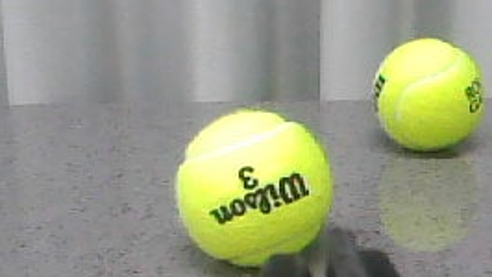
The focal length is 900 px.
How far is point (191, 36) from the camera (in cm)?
67.6
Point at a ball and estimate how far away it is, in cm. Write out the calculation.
Location: (252, 178)
Edge pixels: (180, 212), (326, 159)
Size in pixels = sqrt((326 - 180)^2 + (212 - 159)^2) = 155 px
Real size ≈ 6.6 cm
Distance from the camera = focal length * real size / size in pixels = 900 * 6.6 / 155 = 38.3 cm
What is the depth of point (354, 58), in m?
0.675
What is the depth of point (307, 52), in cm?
69.1
